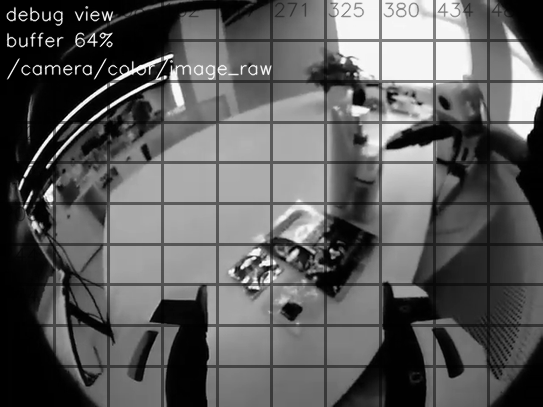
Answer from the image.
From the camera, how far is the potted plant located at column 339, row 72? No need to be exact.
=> 75 cm
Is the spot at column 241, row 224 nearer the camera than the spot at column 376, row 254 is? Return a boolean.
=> false
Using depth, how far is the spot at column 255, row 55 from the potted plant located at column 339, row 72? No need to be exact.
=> 227 cm
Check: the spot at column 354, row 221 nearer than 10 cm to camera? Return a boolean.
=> false
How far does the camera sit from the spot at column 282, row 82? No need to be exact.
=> 229 cm
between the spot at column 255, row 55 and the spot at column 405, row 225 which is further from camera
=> the spot at column 255, row 55
